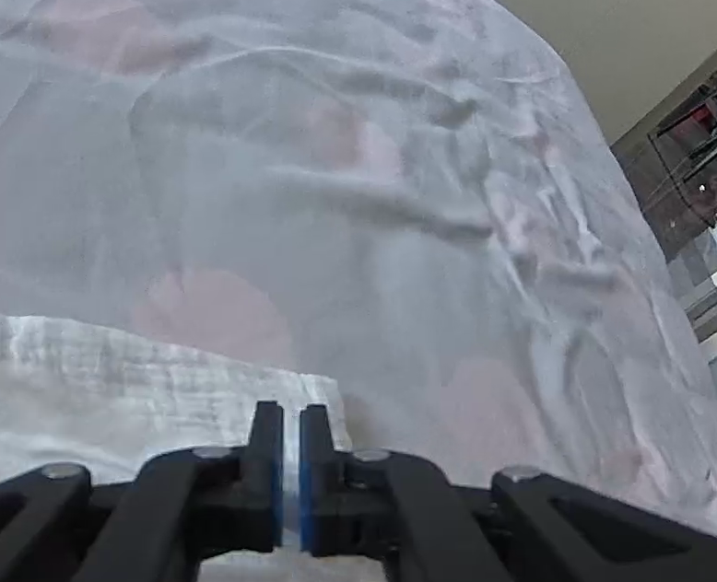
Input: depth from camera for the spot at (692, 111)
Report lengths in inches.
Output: About 149.9 in.
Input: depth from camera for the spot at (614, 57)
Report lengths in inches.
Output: About 68.9 in.
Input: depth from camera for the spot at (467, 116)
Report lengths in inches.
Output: About 21.6 in.
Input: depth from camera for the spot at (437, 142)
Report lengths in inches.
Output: About 18.8 in.
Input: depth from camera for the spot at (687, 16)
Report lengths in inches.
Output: About 65.2 in.
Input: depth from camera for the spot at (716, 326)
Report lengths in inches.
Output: About 96.3 in.
